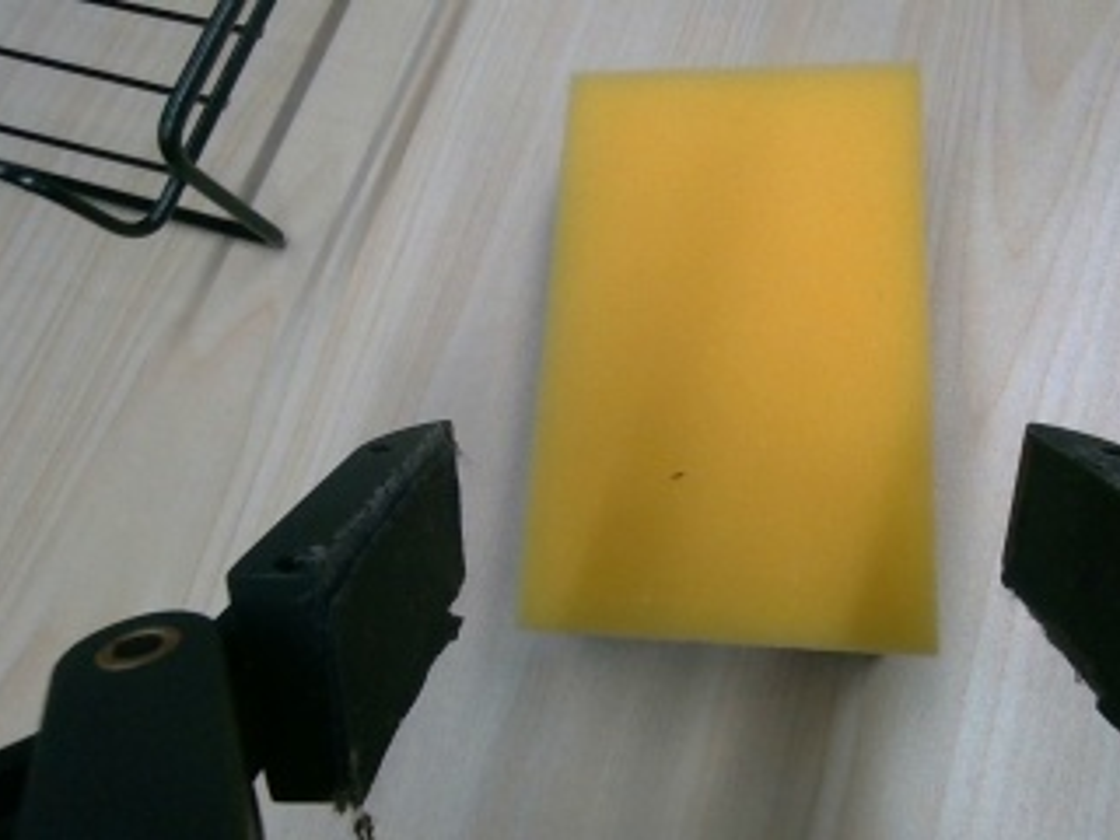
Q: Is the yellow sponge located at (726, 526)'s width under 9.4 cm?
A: yes
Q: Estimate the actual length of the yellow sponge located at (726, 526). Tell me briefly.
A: 10.7 cm or so.
